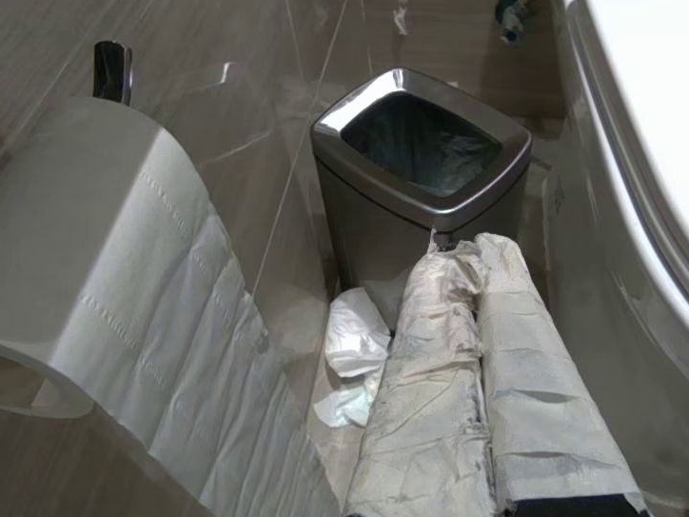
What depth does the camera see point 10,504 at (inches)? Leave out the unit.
12.5

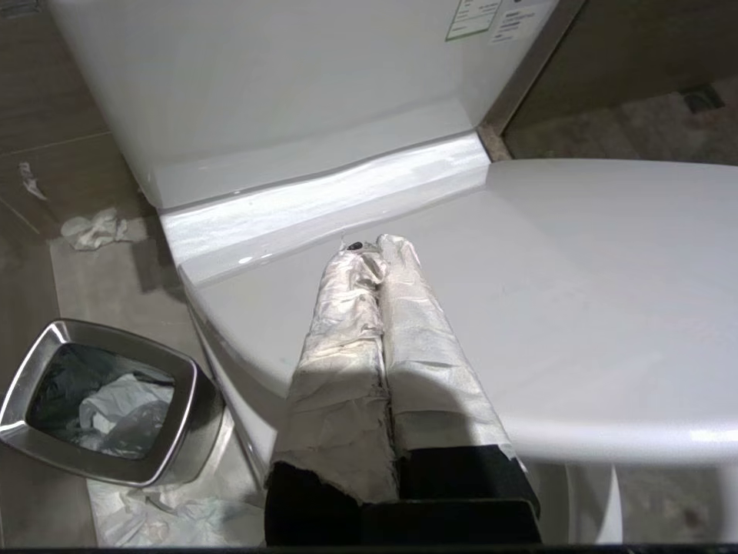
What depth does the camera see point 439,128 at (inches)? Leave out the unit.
24.0

